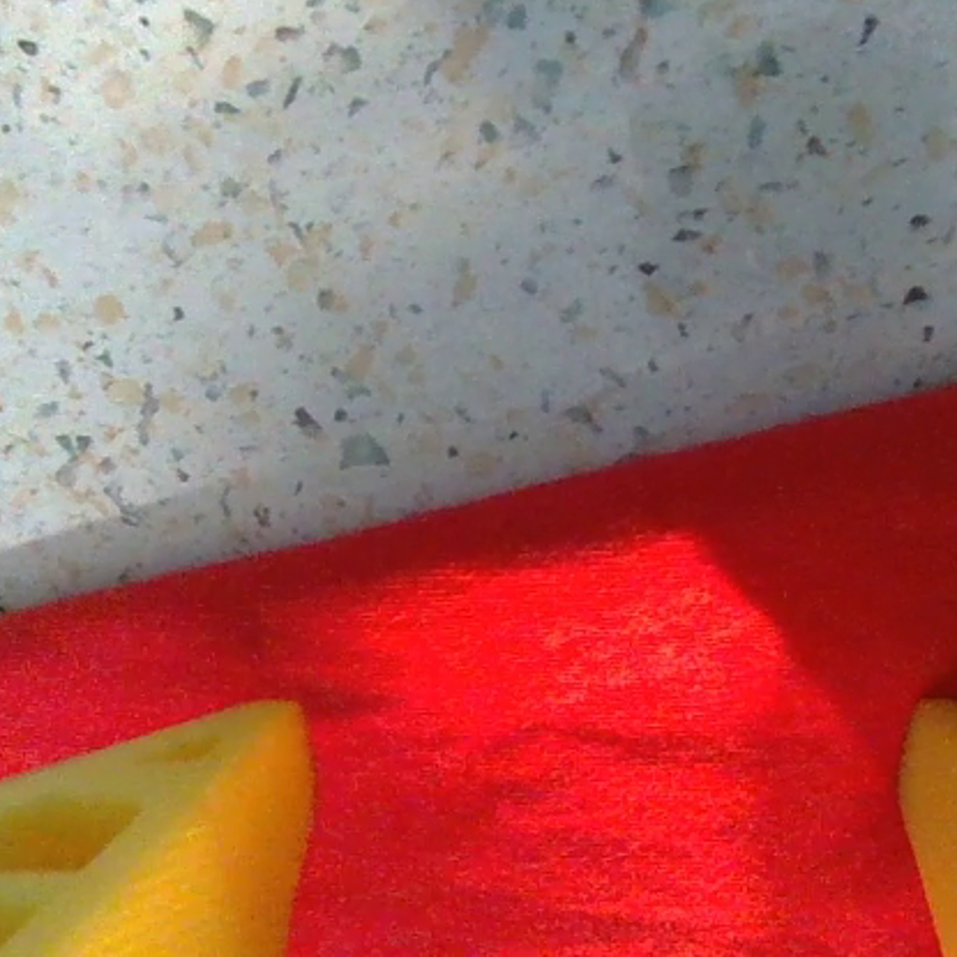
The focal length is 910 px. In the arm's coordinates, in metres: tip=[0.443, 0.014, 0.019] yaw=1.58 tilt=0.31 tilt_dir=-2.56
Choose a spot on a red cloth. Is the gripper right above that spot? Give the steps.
Red cloth: at (609, 702)
Going straight down, the gripper lands at: (614, 732)
Gap right in the picture ≈ -0.001 m
Gap up in the picture ≈ 0.003 m
Picture right, in the arm's axes = (cos(yaw), sin(yaw)) = (cos(1.58), sin(1.58)) = (-0.009, 1.000)
Picture up, in the arm's axes = (-sin(yaw), cos(yaw)) = (-1.000, -0.009)
Move = gap right × picture right + gap up × picture up = -0.001 × (-0.009, 1.000) + 0.003 × (-1.000, -0.009) = (-0.003, -0.001) m
Goal = tip + move = (0.443, 0.014) + (-0.003, -0.001) = (0.440, 0.013) m
Length of the move = √((-0.003)² + (-0.001)²) = 0.003 m
Lined up (within 0.02 m)? 0.003 < 0.02, so yes
